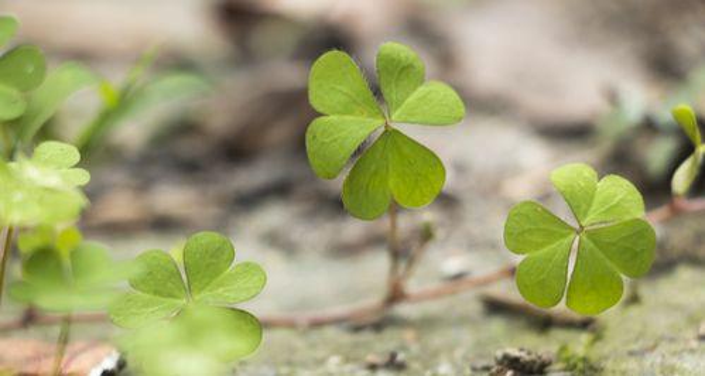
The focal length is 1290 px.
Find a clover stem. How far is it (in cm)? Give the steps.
Location: (393, 256)
Edges: (393, 202), (393, 300)
Apparent size = 300 - 202 = 98 px
Real size ≈ 1.2 cm
Distance from the camera = focal length · real size / apparent size = 1290 · 1.2 / 98 = 15.8 cm
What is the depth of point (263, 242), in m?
0.201
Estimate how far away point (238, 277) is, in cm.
12.8
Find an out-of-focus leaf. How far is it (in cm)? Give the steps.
Location: (194, 289)
Edges: (110, 307), (256, 265)
Apparent size = √((256 - 110)² + (307 - 265)²) = 152 px
Real size ≈ 1.5 cm
Distance from the camera = focal length · real size / apparent size = 1290 · 1.5 / 152 = 12.7 cm
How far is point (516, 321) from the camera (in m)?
0.160
